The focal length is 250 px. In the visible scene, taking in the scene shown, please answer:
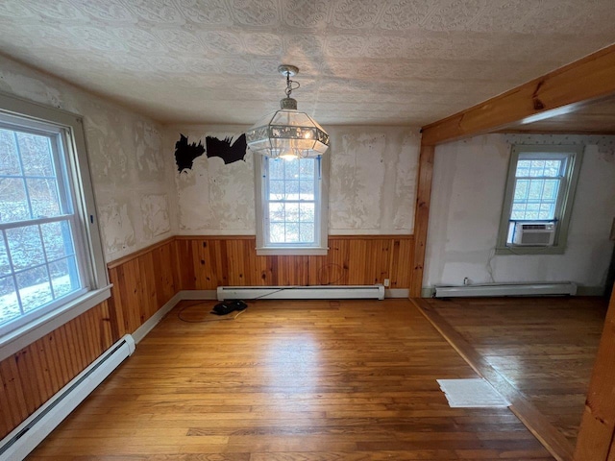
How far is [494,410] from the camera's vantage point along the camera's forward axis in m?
1.79

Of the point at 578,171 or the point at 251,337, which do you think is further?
the point at 578,171

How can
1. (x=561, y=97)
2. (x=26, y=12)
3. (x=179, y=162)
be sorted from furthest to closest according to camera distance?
(x=179, y=162)
(x=561, y=97)
(x=26, y=12)

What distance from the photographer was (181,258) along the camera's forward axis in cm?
343

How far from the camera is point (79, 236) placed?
78.2 inches

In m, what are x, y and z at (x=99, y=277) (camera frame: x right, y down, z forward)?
(-1.78, 0.40, 2.13)

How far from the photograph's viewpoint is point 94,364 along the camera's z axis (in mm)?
2031

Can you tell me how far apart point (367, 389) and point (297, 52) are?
2365 mm

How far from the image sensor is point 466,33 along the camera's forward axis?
113 cm

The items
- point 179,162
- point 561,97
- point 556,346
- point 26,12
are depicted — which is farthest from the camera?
point 179,162

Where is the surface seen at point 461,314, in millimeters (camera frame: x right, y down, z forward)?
(1963, 1070, 3162)

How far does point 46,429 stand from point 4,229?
1296mm

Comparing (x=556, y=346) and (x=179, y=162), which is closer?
(x=556, y=346)

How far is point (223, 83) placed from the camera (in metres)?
1.79

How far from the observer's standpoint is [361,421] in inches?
67.1

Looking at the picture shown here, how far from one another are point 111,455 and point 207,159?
2.87 m

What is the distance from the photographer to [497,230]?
350 cm

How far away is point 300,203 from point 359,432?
250 centimetres

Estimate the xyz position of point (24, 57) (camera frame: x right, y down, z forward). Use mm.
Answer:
(-1620, -993, 1423)

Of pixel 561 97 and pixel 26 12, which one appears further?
pixel 561 97

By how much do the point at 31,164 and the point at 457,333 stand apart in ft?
13.1

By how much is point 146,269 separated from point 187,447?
73.3 inches

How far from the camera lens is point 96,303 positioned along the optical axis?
6.81ft
